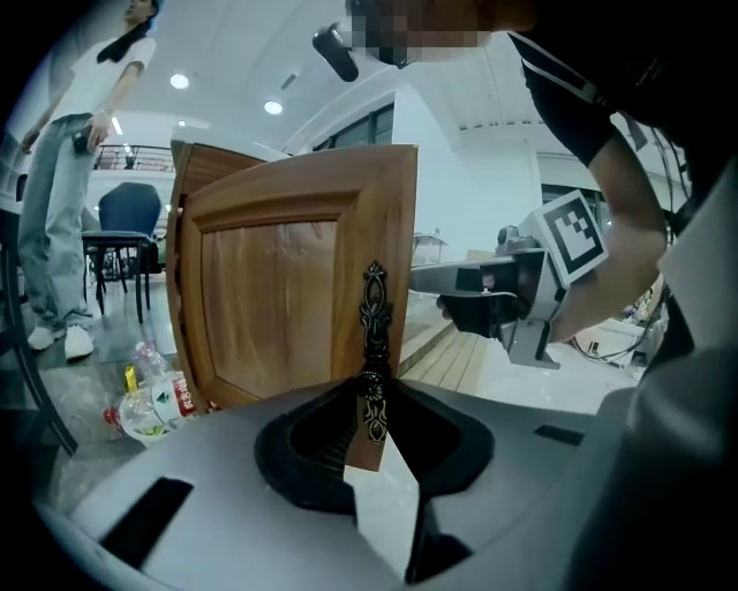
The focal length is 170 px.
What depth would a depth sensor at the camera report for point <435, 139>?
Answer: 221.8 cm
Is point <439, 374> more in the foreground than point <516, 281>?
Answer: no
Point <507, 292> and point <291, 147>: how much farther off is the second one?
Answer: 466.6 cm
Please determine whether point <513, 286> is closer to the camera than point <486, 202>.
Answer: yes
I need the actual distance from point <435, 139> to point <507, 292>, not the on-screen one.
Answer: 342.6 cm
